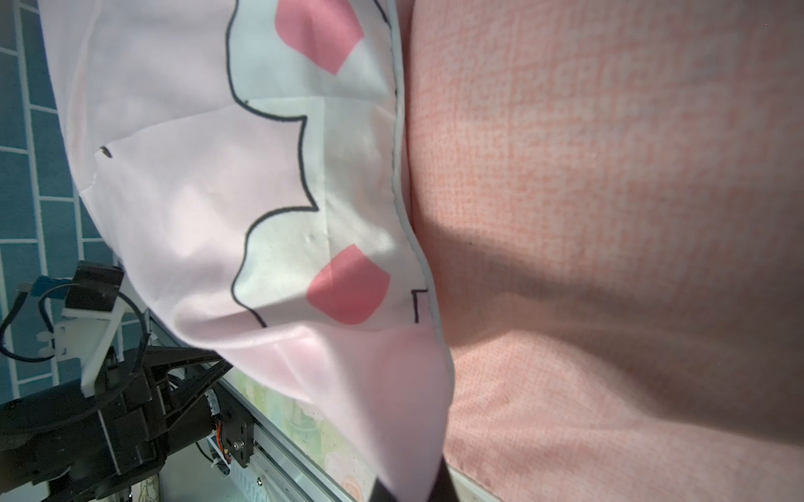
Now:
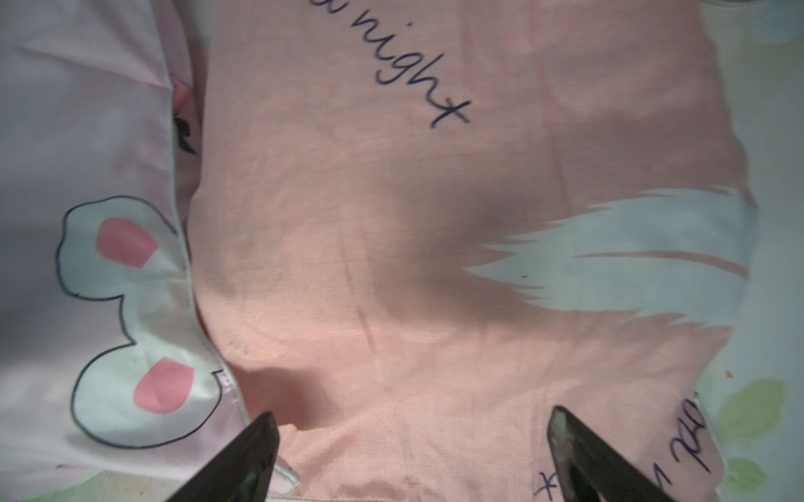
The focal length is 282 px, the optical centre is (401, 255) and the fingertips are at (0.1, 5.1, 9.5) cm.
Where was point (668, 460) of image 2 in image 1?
out of view
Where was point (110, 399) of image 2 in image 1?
[278, 289]
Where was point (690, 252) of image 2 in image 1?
out of view
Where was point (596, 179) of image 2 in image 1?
out of view
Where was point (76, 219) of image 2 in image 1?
out of view
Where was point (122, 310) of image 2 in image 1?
[302, 144]
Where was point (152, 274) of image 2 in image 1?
[350, 88]
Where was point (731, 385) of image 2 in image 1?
out of view
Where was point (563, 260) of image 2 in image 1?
out of view
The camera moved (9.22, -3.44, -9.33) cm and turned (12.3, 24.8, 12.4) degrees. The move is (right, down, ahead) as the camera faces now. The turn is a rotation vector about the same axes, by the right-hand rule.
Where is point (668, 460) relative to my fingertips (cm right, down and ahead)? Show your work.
In image 1: out of view, so can't triangulate
Estimated depth ~ 19.3 cm
Right of the camera ~ 18.4 cm
Down from the camera ~ 13.1 cm
From the fingertips = (right, down, depth) - fingertips = (18.4, 13.1, 19.3) - (0.1, 5.1, 9.5) = (18.3, 8.0, 9.8) cm
If I closed now, would that point be between the fingertips? no
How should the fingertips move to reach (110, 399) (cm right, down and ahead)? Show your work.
In image 1: (278, 289)
Lens distortion: small, but non-square pixels can throw off triangulation
Estimated depth ~ 16.1 cm
Right of the camera ~ -16.7 cm
Down from the camera ~ 7.7 cm
From the fingertips = (right, down, depth) - fingertips = (-16.7, 7.7, 16.1) - (0.1, 5.1, 9.5) = (-16.8, 2.6, 6.6) cm
If I closed now, would that point be between the fingertips? no
